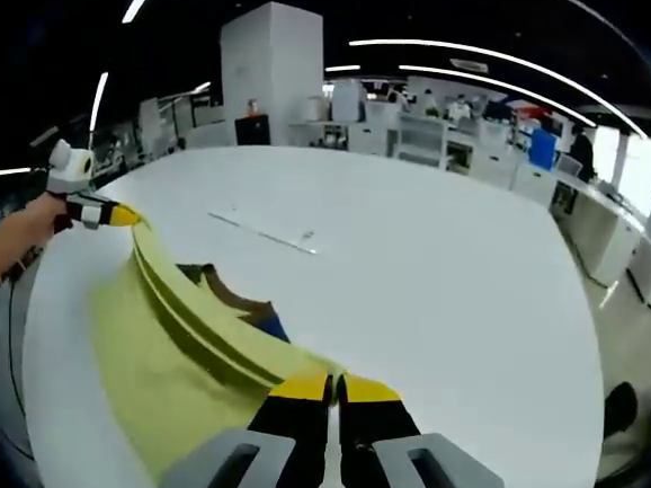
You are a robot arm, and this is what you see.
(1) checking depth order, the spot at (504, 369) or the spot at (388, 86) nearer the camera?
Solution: The spot at (504, 369).
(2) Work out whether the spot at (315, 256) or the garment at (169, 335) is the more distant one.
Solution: The spot at (315, 256).
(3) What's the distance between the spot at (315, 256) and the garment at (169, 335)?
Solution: 20.6 centimetres.
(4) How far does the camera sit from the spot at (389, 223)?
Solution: 38.7 centimetres.
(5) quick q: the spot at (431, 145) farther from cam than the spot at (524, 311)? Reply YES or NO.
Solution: YES.
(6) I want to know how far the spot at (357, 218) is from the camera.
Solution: 40.5 centimetres.
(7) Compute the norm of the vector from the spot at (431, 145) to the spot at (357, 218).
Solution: 176.4 centimetres.
